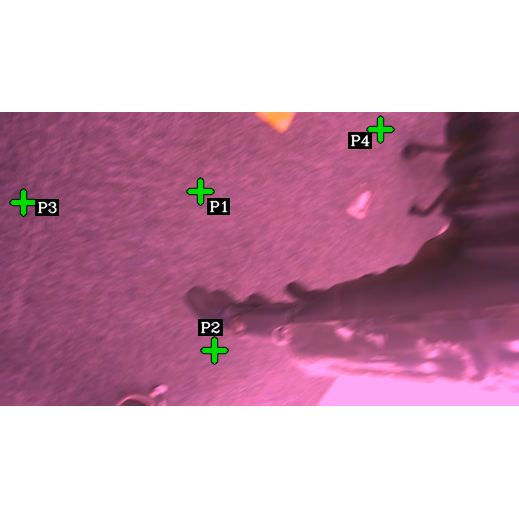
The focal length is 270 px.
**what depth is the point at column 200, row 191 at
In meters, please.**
About 0.652 meters.

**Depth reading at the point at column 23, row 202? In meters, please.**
About 0.480 meters.

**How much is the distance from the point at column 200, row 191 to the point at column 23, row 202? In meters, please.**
About 0.341 meters.

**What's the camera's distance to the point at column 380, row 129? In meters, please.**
About 0.894 meters.

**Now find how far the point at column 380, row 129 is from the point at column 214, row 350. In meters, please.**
About 0.969 meters.

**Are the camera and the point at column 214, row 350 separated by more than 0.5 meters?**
Yes.

